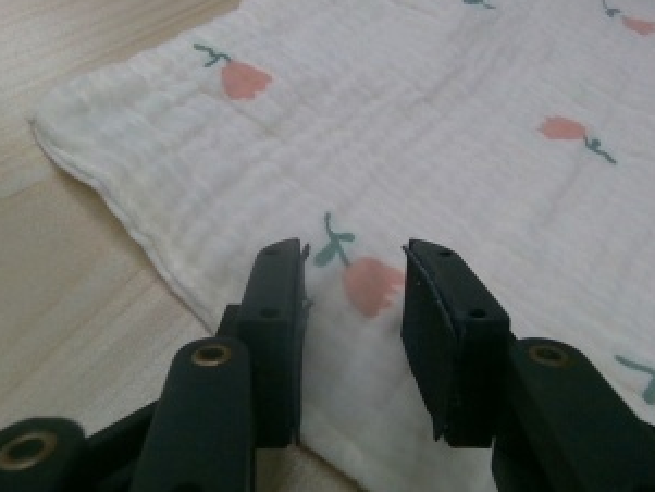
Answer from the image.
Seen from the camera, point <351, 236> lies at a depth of 5.2 in.
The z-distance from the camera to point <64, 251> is 4.4 in.
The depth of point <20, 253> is 4.3 in.
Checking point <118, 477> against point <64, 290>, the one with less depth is point <118, 477>.
